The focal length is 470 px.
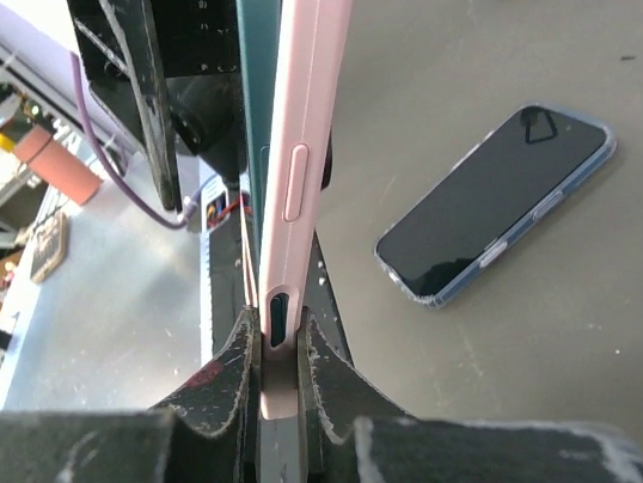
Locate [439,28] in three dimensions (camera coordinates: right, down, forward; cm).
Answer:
(11.2, -20.4, 46.0)

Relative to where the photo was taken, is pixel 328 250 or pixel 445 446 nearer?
pixel 445 446

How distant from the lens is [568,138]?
289 mm

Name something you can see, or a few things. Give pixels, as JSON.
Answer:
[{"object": "clear case", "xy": [496, 206]}]

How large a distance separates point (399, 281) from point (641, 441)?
14.7 centimetres

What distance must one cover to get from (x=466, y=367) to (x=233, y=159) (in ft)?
1.006

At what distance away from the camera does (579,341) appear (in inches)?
9.15

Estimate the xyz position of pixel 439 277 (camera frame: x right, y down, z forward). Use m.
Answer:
(0.072, 0.022, 0.289)

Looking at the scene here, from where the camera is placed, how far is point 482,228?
0.290 meters

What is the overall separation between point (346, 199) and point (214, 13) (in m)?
0.240

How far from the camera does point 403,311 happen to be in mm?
302

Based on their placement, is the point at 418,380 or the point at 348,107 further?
the point at 348,107

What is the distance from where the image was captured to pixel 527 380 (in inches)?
9.28

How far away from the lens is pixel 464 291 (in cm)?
28.4

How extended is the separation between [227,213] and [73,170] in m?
0.437

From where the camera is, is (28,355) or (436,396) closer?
(436,396)

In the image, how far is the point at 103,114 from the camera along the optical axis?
28.76 inches

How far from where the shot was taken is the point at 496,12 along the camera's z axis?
1.379 ft
